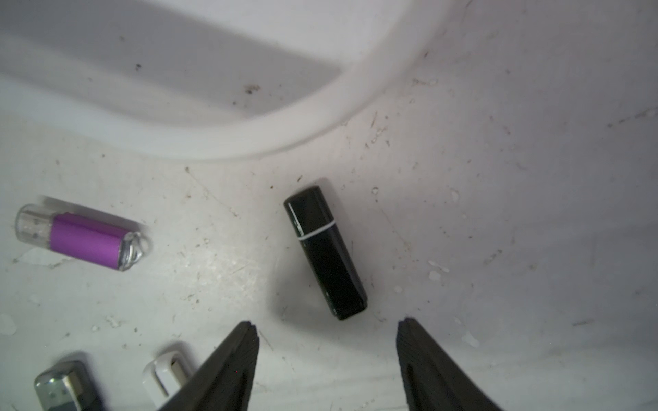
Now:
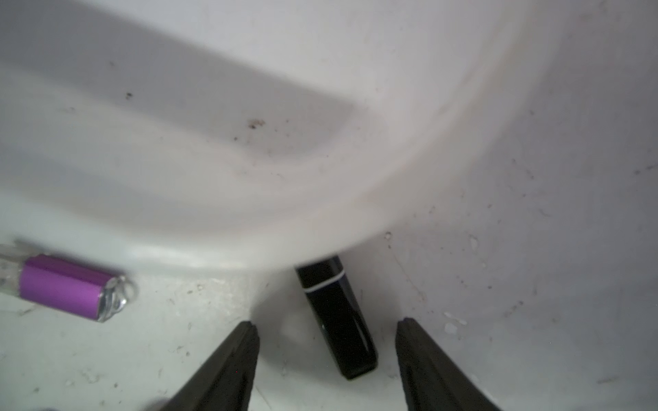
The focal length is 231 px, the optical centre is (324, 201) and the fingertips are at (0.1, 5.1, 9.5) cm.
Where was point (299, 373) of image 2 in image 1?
[297, 318]
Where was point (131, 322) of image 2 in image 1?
[147, 273]
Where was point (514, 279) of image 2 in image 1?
[493, 229]
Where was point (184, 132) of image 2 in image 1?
[187, 98]
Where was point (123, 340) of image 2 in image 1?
[140, 289]
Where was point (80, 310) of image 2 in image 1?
[103, 261]
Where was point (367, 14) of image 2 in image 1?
out of view
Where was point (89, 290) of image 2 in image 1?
[109, 243]
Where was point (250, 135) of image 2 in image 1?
[247, 100]
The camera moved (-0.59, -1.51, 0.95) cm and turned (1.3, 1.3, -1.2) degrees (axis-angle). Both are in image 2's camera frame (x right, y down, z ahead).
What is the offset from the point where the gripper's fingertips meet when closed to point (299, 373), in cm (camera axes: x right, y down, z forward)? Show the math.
In image 1: (297, 318)
Lens distortion: small
Without the rotation = (297, 318) rotated by (-1.3, -1.3, 1.2) degrees = (289, 324)
Shift in y = 324 - 373 = -49 px
Pixels from centre = 324 - 201 = 123 px
Depth = (focal length * move down - pixels from centre * move ahead) / shift = (231 * (-1.51) - 123 * 0.95) / (-49) = (-348.81 - 116.85) / (-49) = -465.66 / (-49) = 9.5 cm
Right of the camera: about -1.1 cm
Down from the camera: about 6.6 cm
From the fingertips = (right, down, depth) - fingertips = (-1.1, 6.6, 9.5) - (0.1, 5.1, 9.5) = (-1.2, 1.5, 0.0) cm
Would closing now pinch that exact spot? maybe
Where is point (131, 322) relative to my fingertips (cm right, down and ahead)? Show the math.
In image 1: (147, 273)
Lens distortion: small
Without the rotation = (147, 273) rotated by (-1.3, -1.3, 1.2) degrees = (136, 276)
Shift in y = 276 - 322 = -46 px
Pixels from centre = 276 - 201 = 75 px
Depth = (focal length * move down - pixels from centre * move ahead) / shift = (231 * (-1.51) - 75 * 0.95) / (-46) = (-348.81 - 71.25) / (-46) = -420.06 / (-46) = 9.1 cm
Right of the camera: about -7.7 cm
Down from the camera: about 4.5 cm
From the fingertips = (right, down, depth) - fingertips = (-7.7, 4.5, 9.1) - (0.1, 5.1, 9.5) = (-7.8, -0.6, -0.4) cm
Would closing now pinch that exact spot? no
